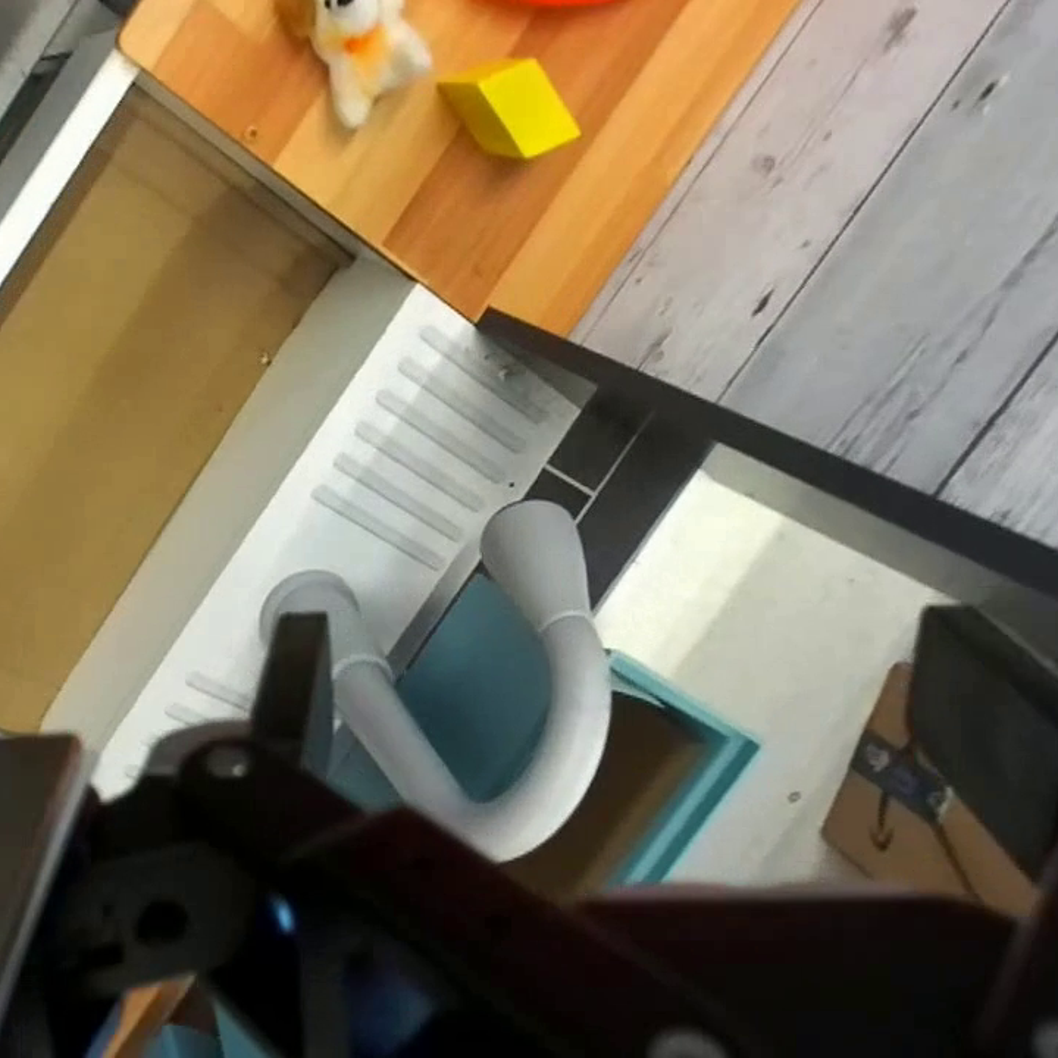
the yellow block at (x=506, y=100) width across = 4cm
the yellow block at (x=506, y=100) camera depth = 45cm
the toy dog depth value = 43cm
